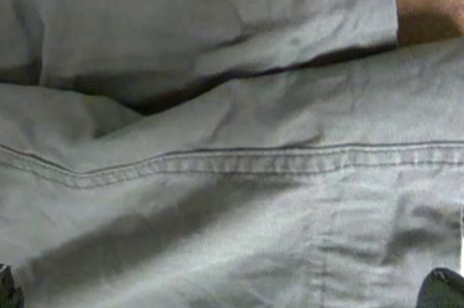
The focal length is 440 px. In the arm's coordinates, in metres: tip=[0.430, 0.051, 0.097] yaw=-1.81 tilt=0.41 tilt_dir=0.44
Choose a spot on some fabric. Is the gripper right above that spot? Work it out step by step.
Fabric: at (193, 158)
Where the gripper would land: (269, 199)
Offset right in the picture ≈ -0.030 m
Offset up in the picture ≈ 0.014 m
Picture right, in the arm's axes = (cos(yaw), sin(yaw)) = (cos(-1.81), sin(-1.81)) = (-0.237, -0.972)
Picture up, in the arm's axes = (-sin(yaw), cos(yaw)) = (0.972, -0.237)
Move = offset right × picture right + offset up × picture up = -0.030 × (-0.237, -0.972) + 0.014 × (0.972, -0.237) = (0.021, 0.026) m
Target = tip + move = (0.430, 0.051) + (0.021, 0.026) = (0.451, 0.077) m
Length of the move = √(0.021² + 0.026²) = 0.033 m
Lined up (within 0.02 m)? 0.033 ≥ 0.02, so no
